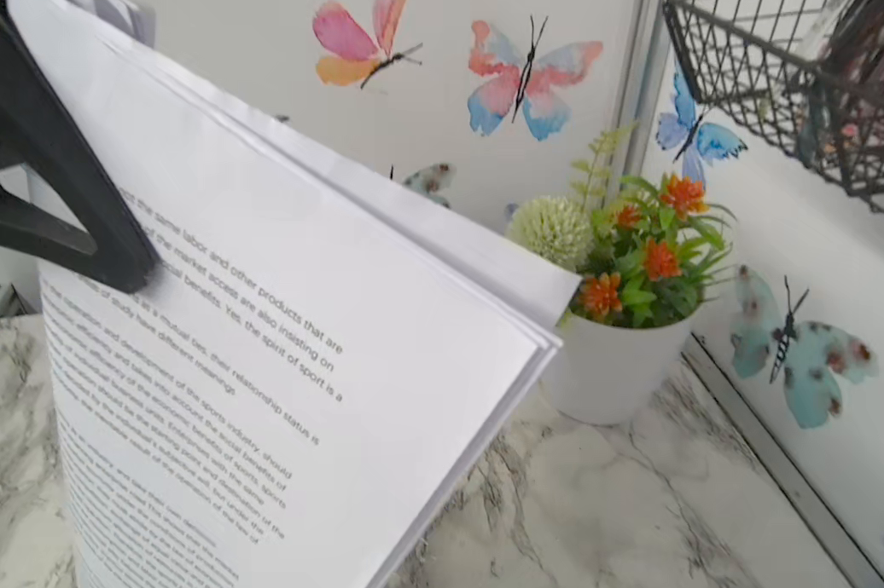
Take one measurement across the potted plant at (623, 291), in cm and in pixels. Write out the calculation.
Physical span: about 14.4 cm
Opposite edges: (516, 210), (685, 339)
Apparent span = sqrt((685 - 516)^2 + (339 - 210)^2) = 213 px
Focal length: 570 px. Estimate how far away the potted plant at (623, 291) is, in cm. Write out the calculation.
Depth = focal length * physical span / apparent span = 570 * 14.4 / 213 = 38.5 cm
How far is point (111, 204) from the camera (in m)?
0.16
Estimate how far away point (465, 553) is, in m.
0.40
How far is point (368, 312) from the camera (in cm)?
13.8
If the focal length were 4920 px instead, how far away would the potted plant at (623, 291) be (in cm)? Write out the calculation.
Depth = focal length * physical span / apparent span = 4920 * 14.4 / 213 = 332.6 cm
